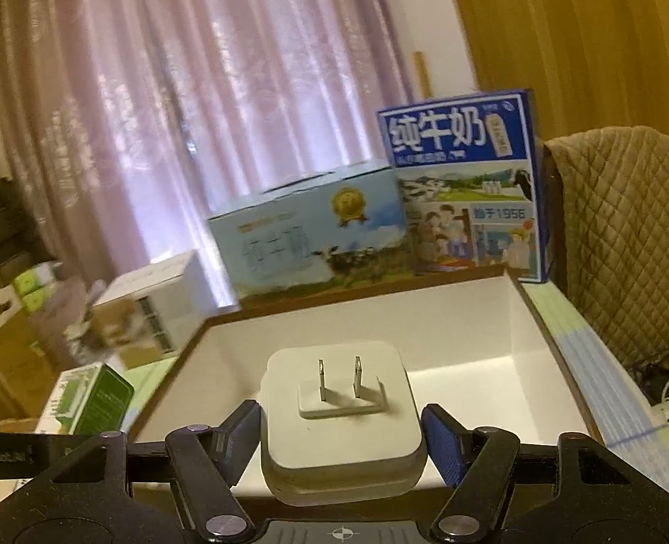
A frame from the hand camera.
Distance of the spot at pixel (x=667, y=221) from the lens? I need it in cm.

56.3 cm

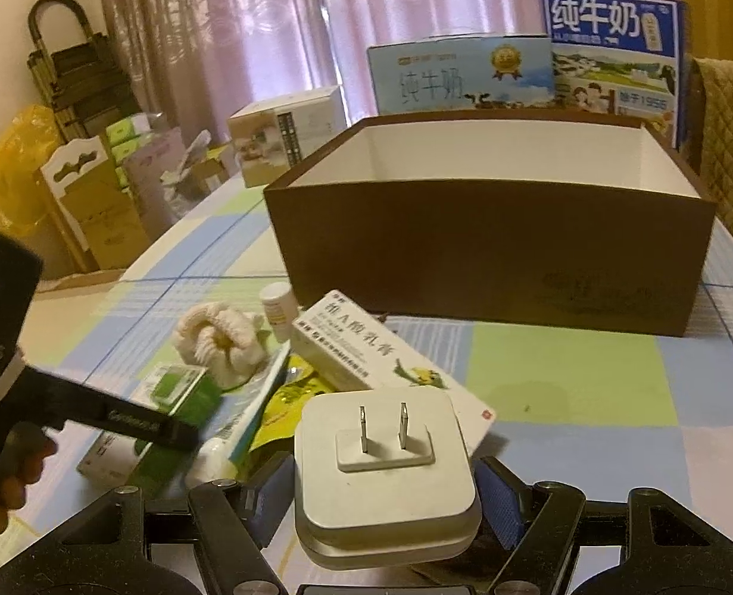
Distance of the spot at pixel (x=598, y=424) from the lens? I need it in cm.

24.5 cm

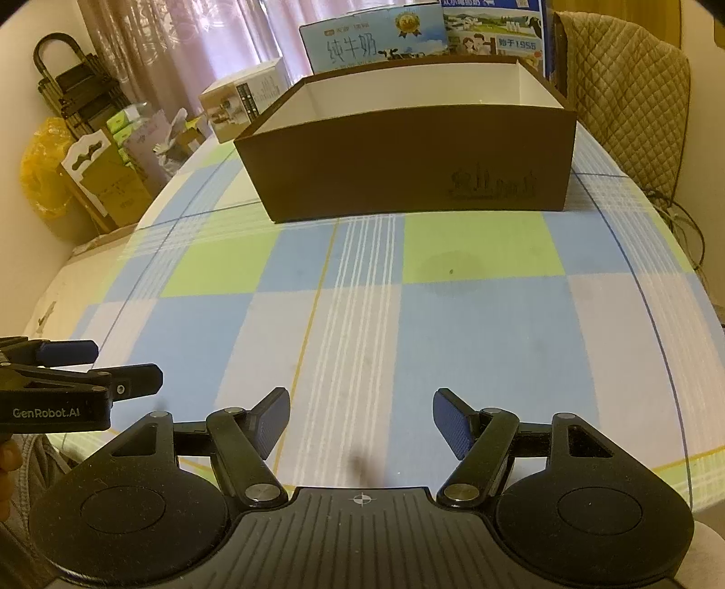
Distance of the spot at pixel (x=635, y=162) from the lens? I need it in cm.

60.9 cm

